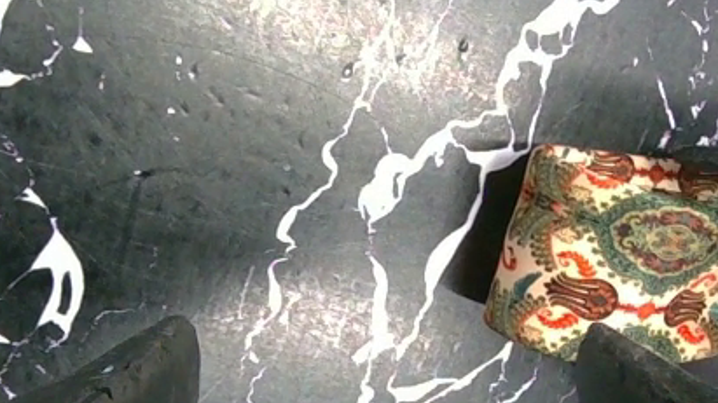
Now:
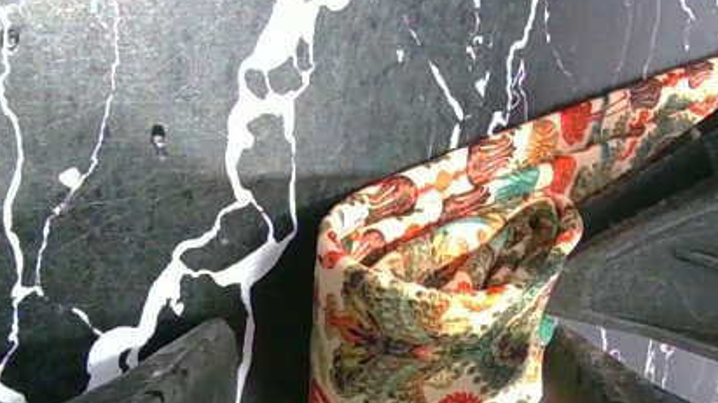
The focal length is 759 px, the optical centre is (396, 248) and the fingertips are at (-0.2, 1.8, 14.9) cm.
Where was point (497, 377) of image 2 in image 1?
[615, 260]
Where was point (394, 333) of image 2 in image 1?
[543, 189]
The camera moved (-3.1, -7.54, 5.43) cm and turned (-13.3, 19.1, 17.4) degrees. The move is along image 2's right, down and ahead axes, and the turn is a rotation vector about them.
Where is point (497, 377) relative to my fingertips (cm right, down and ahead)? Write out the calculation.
Same point in image 1: (615, 260)
Lens distortion: small
With the camera's turn undone = (615, 260) rotated by (13.3, -19.1, -17.4) degrees = (328, 57)
Disparity in y = 57 − 377 = -320 px
Pixels from centre = 57 − 248 = -191 px
Depth = (focal length × move down − pixels from centre × move ahead) ÷ disparity = (759 × (-7.54) − (-191) × 5.43) ÷ (-320) = (-5722.86 − (-1037.13)) ÷ (-320) = -4685.73 ÷ (-320) = 14.6 cm
Right of the camera = (x − centre x) × depth ÷ focal length = (497 − 396) × 14.6 ÷ 759 = 1.9 cm
Down from the camera = (y − centre y) × depth ÷ focal length = (377 − 248) × 14.6 ÷ 759 = 2.5 cm
Offset = (right, down, depth) − fingertips = (1.9, 2.5, 14.6) − (-0.2, 1.8, 14.9) = (2.1, 0.7, -0.3) cm
If I closed now, would that point be between the fingertips? maybe
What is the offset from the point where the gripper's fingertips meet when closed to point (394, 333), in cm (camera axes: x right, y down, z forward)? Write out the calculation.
Same point in image 1: (543, 189)
Lens distortion: small
With the camera's turn undone = (543, 189) rotated by (13.3, -19.1, -17.4) degrees = (238, 2)
Disparity in y = 2 − 333 = -331 px
Pixels from centre = 2 − 248 = -246 px
Depth = (focal length × move down − pixels from centre × move ahead) ÷ disparity = (759 × (-7.54) − (-246) × 5.43) ÷ (-331) = (-5722.86 − (-1335.78)) ÷ (-331) = -4387.08 ÷ (-331) = 13.3 cm
Right of the camera = (x − centre x) × depth ÷ focal length = (394 − 396) × 13.3 ÷ 759 = 0.0 cm
Down from the camera = (y − centre y) × depth ÷ focal length = (333 − 248) × 13.3 ÷ 759 = 1.5 cm
Offset = (right, down, depth) − fingertips = (0.0, 1.5, 13.3) − (-0.2, 1.8, 14.9) = (0.2, -0.3, -1.6) cm
If I closed now, would that point be between the fingertips? maybe
